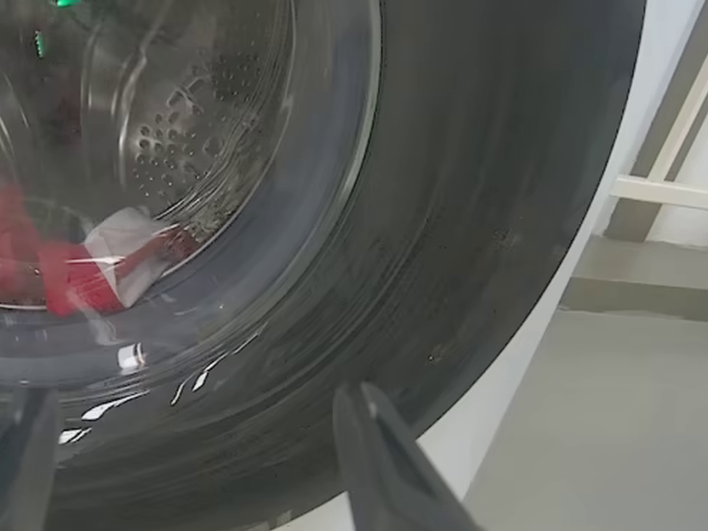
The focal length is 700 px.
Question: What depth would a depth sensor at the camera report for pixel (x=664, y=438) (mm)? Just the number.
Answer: 1177

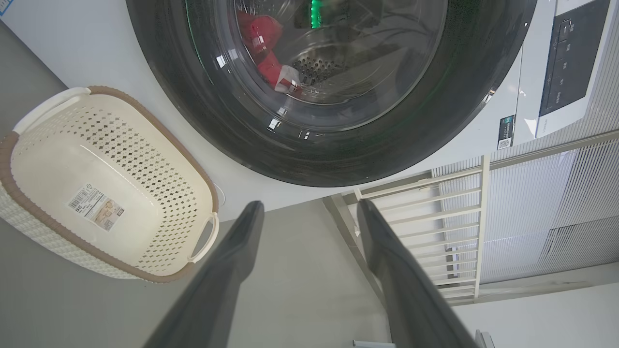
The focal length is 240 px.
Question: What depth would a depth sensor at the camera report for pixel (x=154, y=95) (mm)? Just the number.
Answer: 395

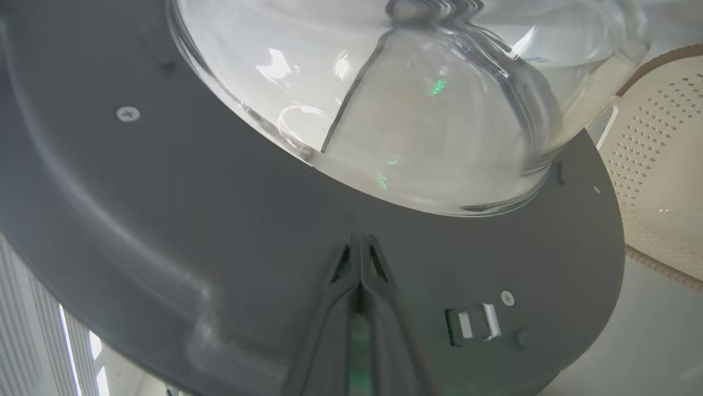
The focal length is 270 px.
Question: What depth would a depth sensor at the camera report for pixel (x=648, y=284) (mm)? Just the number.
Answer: 409

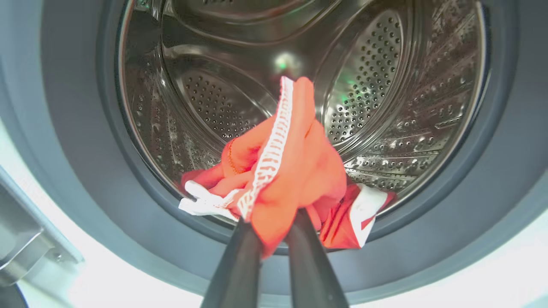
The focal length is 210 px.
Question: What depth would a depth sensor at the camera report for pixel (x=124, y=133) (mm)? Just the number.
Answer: 199

